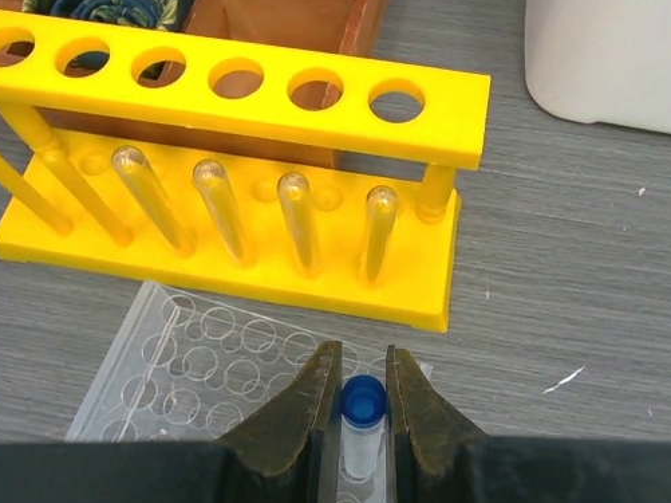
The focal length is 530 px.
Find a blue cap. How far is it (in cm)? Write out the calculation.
Pixel: (362, 405)
Edges: (363, 374), (363, 427)
Apparent span = 427 - 374 = 53 px
True span ≈ 1.5 cm
Distance from the camera = focal length × true span / apparent span = 530 × 1.5 / 53 = 15.0 cm
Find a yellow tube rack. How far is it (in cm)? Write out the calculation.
Pixel: (113, 238)
Edges: (181, 284), (216, 40)
Apparent span = √((216 - 181)² + (284 - 40)²) = 246 px
True span ≈ 11.3 cm
Distance from the camera = focal length × true span / apparent span = 530 × 11.3 / 246 = 24.3 cm
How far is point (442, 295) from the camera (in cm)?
25.4
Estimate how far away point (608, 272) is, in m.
0.274
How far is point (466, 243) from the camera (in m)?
0.280
